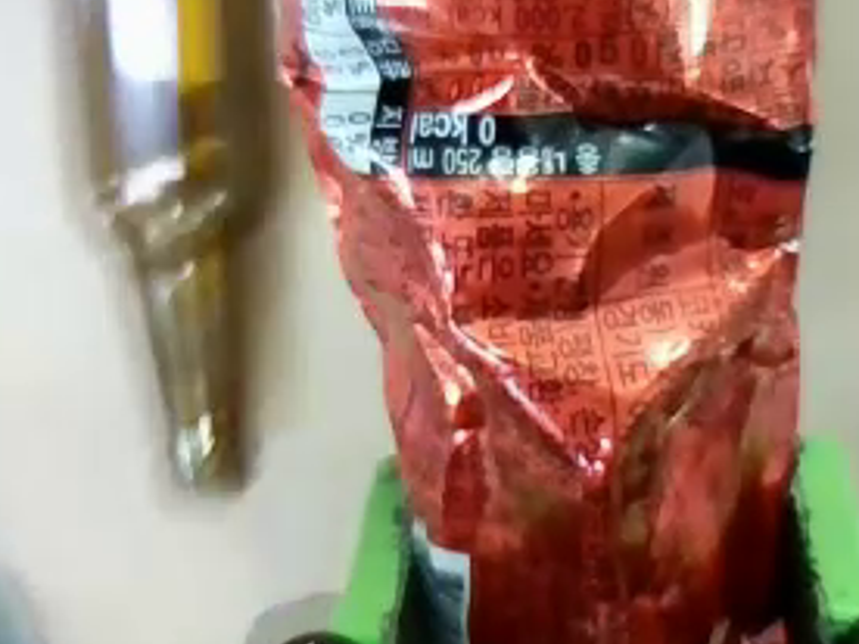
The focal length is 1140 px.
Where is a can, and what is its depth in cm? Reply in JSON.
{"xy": [552, 26], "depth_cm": 9.5}
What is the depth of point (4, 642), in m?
0.361
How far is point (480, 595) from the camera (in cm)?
11.7
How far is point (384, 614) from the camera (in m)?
0.115
